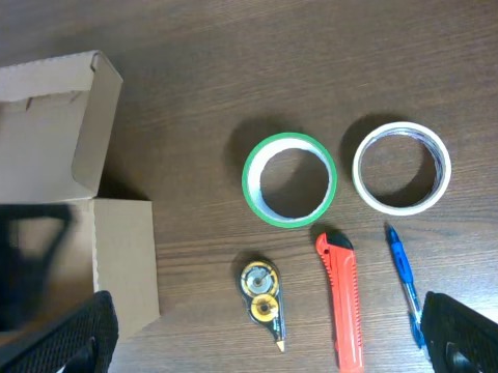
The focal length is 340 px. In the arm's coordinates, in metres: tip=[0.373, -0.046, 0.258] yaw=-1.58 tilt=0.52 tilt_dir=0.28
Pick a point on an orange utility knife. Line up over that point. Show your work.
Orange utility knife: at (333, 245)
Where the gripper would land: (313, 235)
Offset right in the image ≈ 0.020 m
Offset up in the image ≈ -0.009 m
Image right, in the arm's axes = (cos(yaw), sin(yaw)) = (cos(-1.58), sin(-1.58)) = (-0.009, -1.000)
Image up, in the arm's axes = (-sin(yaw), cos(yaw)) = (1.000, -0.009)
Move = offset right · image right + offset up · image up = 0.020 · (-0.009, -1.000) + (-0.009) · (1.000, -0.009) = (-0.009, -0.020) m
Target = tip + move = (0.373, -0.046) + (-0.009, -0.020) = (0.364, -0.066) m
Length of the move = √((-0.009)² + (-0.020)²) = 0.022 m
Already lined up (within 0.02 m)? 0.022 ≥ 0.02, so no
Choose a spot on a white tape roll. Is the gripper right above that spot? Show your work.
White tape roll: at (407, 128)
Where the gripper would land: (313, 235)
Offset right in the image ≈ 0.092 m
Offset up in the image ≈ 0.106 m
Image right, in the arm's axes = (cos(yaw), sin(yaw)) = (cos(-1.58), sin(-1.58)) = (-0.009, -1.000)
Image up, in the arm's axes = (-sin(yaw), cos(yaw)) = (1.000, -0.009)
Move = offset right · image right + offset up · image up = 0.092 · (-0.009, -1.000) + 0.106 · (1.000, -0.009) = (0.105, -0.093) m
Target = tip + move = (0.373, -0.046) + (0.105, -0.093) = (0.478, -0.139) m
Length of the move = √(0.105² + (-0.093)²) = 0.140 m
Lined up (within 0.02 m)? 0.140 ≥ 0.02, so no
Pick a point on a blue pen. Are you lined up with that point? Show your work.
Blue pen: at (400, 259)
Where the gripper would land: (313, 235)
Offset right in the image ≈ 0.086 m
Offset up in the image ≈ -0.022 m
Image right, in the arm's axes = (cos(yaw), sin(yaw)) = (cos(-1.58), sin(-1.58)) = (-0.009, -1.000)
Image up, in the arm's axes = (-sin(yaw), cos(yaw)) = (1.000, -0.009)
Move = offset right · image right + offset up · image up = 0.086 · (-0.009, -1.000) + (-0.022) · (1.000, -0.009) = (-0.023, -0.086) m
Target = tip + move = (0.373, -0.046) + (-0.023, -0.086) = (0.350, -0.132) m
Length of the move = √((-0.023)² + (-0.086)²) = 0.089 m
Lined up (within 0.02 m)? 0.089 ≥ 0.02, so no
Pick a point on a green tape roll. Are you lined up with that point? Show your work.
Green tape roll: at (289, 140)
Where the gripper would land: (313, 235)
Offset right in the image ≈ -0.020 m
Offset up in the image ≈ 0.093 m
Image right, in the arm's axes = (cos(yaw), sin(yaw)) = (cos(-1.58), sin(-1.58)) = (-0.009, -1.000)
Image up, in the arm's axes = (-sin(yaw), cos(yaw)) = (1.000, -0.009)
Move = offset right · image right + offset up · image up = -0.020 · (-0.009, -1.000) + 0.093 · (1.000, -0.009) = (0.093, 0.019) m
Target = tip + move = (0.373, -0.046) + (0.093, 0.019) = (0.466, -0.027) m
Length of the move = √(0.093² + 0.019²) = 0.095 m
Lined up (within 0.02 m)? 0.095 ≥ 0.02, so no
